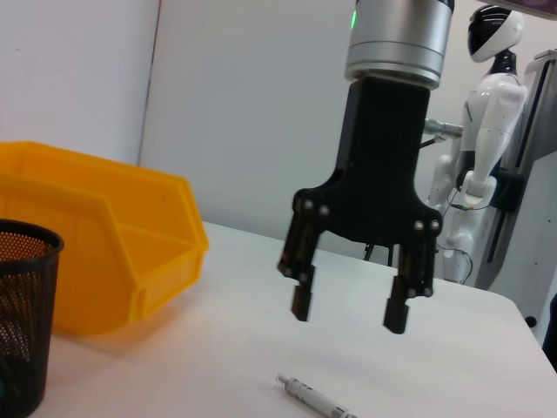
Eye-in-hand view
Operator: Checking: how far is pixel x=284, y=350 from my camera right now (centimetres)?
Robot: 47.0
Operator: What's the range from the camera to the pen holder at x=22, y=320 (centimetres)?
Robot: 29.9
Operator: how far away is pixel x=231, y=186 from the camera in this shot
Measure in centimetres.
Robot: 87.5
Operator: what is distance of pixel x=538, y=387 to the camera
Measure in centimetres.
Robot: 49.5
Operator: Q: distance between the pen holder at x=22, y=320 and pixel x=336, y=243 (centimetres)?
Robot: 61.3
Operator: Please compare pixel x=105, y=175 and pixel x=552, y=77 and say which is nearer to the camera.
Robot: pixel x=105, y=175
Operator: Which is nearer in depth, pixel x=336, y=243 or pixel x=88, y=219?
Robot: pixel x=88, y=219
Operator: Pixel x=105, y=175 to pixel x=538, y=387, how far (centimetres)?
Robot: 45.9
